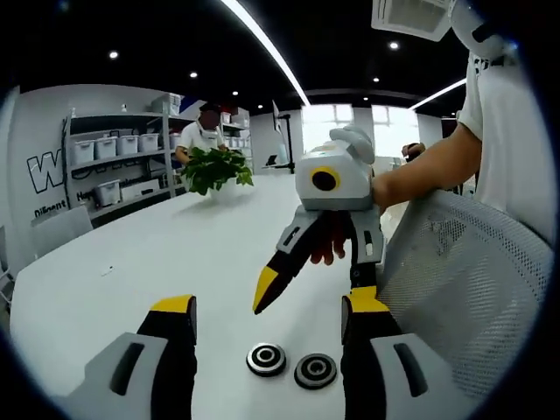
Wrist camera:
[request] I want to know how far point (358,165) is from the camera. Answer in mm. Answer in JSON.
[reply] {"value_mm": 155}
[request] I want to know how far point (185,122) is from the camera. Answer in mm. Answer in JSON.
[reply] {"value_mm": 2607}
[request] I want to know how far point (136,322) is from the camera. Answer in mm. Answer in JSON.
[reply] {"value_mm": 199}
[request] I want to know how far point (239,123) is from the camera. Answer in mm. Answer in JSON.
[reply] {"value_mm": 3995}
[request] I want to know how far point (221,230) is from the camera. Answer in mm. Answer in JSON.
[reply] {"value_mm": 577}
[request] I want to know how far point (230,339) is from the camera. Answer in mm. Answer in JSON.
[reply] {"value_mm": 199}
